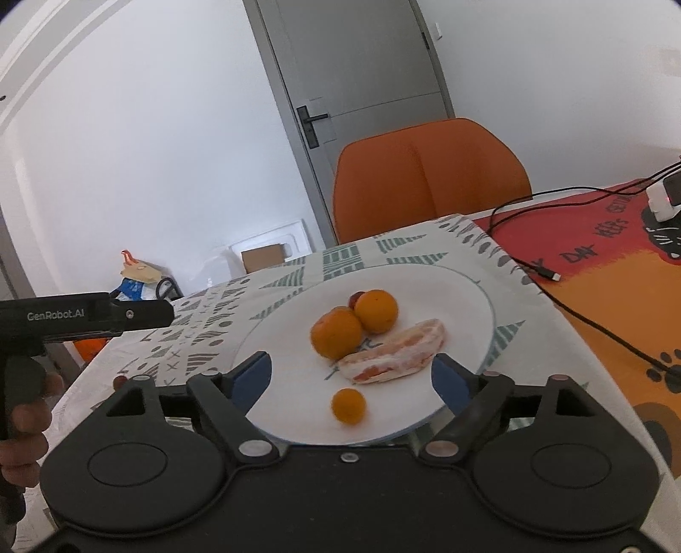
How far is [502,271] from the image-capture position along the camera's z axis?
0.288 metres

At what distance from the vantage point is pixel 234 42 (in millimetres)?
1269

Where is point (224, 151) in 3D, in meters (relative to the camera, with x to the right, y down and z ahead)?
(-0.684, -0.713, 1.536)

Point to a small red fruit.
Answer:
(353,300)

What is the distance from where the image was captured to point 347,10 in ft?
4.020

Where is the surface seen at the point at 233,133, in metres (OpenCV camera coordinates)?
(-0.629, -0.798, 1.499)

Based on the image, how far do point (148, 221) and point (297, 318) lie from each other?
1864 mm

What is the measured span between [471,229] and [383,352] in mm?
247

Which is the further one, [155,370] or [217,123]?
[217,123]

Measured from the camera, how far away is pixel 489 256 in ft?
1.057

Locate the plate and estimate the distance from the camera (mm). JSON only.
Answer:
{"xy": [477, 306], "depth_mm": 222}

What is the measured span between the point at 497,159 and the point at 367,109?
1.051 meters

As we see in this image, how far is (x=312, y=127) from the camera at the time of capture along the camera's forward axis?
1510 mm

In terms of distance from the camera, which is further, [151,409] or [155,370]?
[155,370]

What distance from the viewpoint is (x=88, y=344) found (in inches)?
73.12

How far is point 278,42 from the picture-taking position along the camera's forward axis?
128.9 cm

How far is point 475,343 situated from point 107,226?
7.482ft

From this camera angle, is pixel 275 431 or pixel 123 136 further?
pixel 123 136

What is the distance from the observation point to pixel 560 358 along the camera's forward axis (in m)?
0.180
